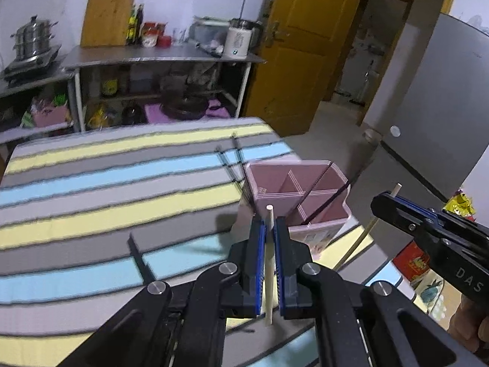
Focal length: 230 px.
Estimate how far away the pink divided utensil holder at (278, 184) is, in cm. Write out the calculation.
Physical span ≈ 15.0 cm
Edges: (259, 161), (343, 224)
Span in the image = √((343 − 259)² + (224 − 161)²) = 105 px
Distance from the camera = focal length × physical span / span in the image = 230 × 15.0 / 105 = 32.9 cm
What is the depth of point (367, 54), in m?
3.407
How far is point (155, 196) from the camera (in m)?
0.380
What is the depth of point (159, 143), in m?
0.501
